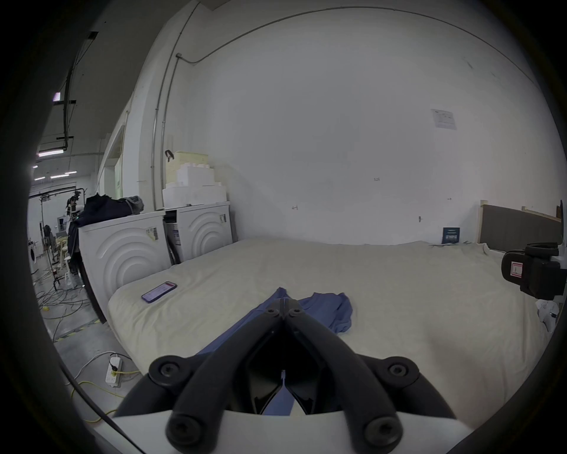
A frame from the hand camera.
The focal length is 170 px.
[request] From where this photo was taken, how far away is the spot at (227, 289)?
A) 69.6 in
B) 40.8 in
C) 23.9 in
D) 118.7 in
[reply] C) 23.9 in
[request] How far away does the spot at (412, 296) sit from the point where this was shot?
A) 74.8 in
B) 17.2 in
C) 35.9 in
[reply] B) 17.2 in
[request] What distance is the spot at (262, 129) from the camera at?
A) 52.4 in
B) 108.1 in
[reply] A) 52.4 in
